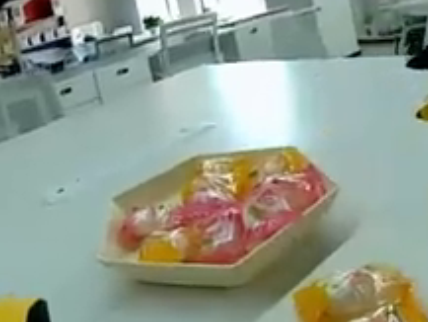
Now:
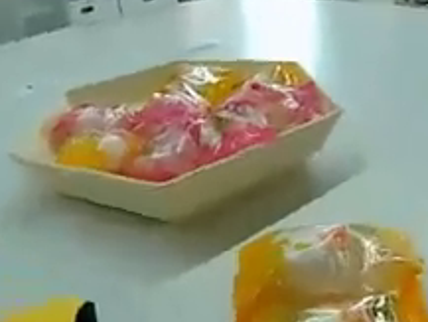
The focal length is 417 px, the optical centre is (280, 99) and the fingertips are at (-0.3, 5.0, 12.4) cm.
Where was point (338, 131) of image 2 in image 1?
[339, 201]
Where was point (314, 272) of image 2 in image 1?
[347, 300]
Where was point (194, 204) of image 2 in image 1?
[253, 272]
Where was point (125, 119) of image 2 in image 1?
[173, 215]
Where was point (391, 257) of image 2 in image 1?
[391, 282]
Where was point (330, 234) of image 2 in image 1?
[350, 275]
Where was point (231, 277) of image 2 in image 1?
[294, 313]
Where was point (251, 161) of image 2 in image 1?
[287, 235]
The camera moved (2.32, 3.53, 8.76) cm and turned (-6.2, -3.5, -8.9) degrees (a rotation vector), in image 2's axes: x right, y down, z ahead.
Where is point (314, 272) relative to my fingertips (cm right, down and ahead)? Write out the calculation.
Same point in image 1: (347, 300)
Lens distortion: too large to triangulate
Estimated depth ≈ 13.3 cm
Right of the camera ≈ 1.1 cm
Down from the camera ≈ 5.9 cm
Offset = (right, down, depth) - fingertips = (1.1, 5.9, 13.3) - (-0.3, 5.0, 12.4) = (1.4, 0.9, 0.9) cm
Between the fingers? maybe
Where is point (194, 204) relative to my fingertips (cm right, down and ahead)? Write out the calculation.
Same point in image 1: (253, 272)
Lens distortion: large, but it mostly cancels out here
Corrected for the turn = (253, 272) rotated by (6.2, 3.5, 8.9) degrees = (257, 217)
Disparity in x = 257 - 194 = 63 px
Pixels from centre = 257 - 280 = -23 px
Depth = (focal length * move right - pixels from centre * move ahead) / disparity = (417 * 2.32 - (-23) * 8.76) / 63 = (967.44 - (-201.48)) / 63 = 1168.92 / 63 = 18.6 cm
Right of the camera ≈ -4.0 cm
Down from the camera ≈ 4.9 cm
Offset = (right, down, depth) - fingertips = (-4.0, 4.9, 18.6) - (-0.3, 5.0, 12.4) = (-3.7, -0.1, 6.2) cm
Between the fingers? no
